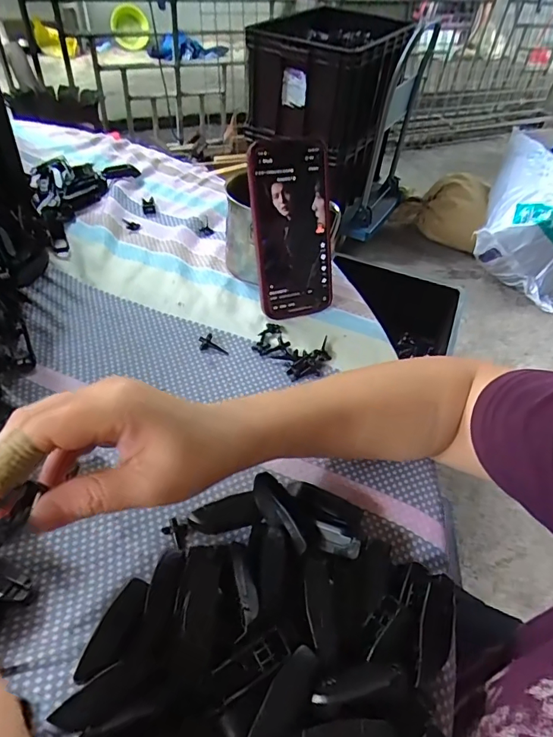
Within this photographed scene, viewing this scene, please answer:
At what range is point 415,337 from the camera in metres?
1.51

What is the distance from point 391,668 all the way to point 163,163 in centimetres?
68.2

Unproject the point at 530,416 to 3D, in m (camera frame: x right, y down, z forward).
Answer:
(0.156, 0.029, 0.286)

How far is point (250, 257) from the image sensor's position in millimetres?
490

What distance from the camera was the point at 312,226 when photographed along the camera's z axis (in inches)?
17.93

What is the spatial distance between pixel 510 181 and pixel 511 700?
7.236 feet

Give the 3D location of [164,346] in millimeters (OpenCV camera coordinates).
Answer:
(-104, -21, 433)

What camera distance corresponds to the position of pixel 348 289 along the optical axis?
51.9 cm

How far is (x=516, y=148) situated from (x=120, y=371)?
2.41 m

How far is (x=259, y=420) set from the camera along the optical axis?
25.5 cm

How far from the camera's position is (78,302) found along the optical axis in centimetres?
46.2

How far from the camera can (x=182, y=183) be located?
65.2cm

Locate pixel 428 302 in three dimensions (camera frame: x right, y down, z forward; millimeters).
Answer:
(469, -205, 1441)

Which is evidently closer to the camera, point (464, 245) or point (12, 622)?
point (12, 622)

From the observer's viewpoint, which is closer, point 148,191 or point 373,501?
point 373,501

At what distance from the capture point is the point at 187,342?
1.433 feet

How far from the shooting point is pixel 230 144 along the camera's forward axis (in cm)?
268.7

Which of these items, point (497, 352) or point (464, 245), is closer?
point (497, 352)

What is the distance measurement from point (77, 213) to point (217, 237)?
17.9 centimetres

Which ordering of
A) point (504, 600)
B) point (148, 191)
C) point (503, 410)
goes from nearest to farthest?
point (503, 410) < point (148, 191) < point (504, 600)

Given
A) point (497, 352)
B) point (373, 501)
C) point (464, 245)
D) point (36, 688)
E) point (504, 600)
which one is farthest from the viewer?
point (464, 245)

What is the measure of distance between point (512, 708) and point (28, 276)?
20.37 inches

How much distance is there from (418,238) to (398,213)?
0.539ft
